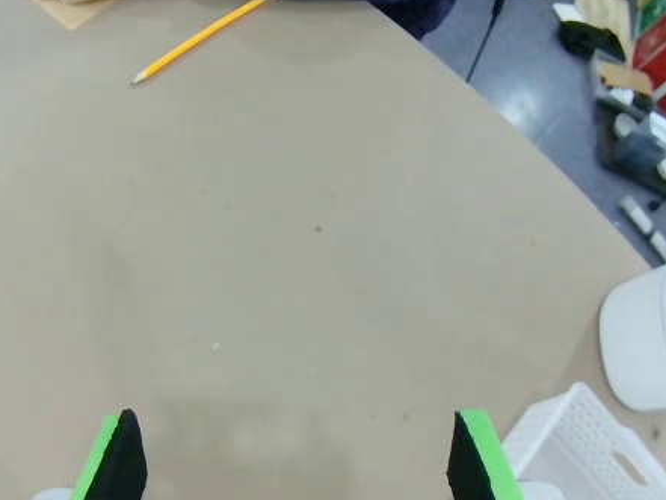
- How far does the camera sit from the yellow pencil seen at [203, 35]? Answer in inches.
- 19.4 inches
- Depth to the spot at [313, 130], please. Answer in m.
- 0.491 meters
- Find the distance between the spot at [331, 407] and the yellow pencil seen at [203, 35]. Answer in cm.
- 36.0 centimeters
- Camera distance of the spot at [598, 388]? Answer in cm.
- 47.4 centimeters
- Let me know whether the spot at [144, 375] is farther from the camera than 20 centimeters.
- yes
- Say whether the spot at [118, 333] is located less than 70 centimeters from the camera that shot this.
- yes
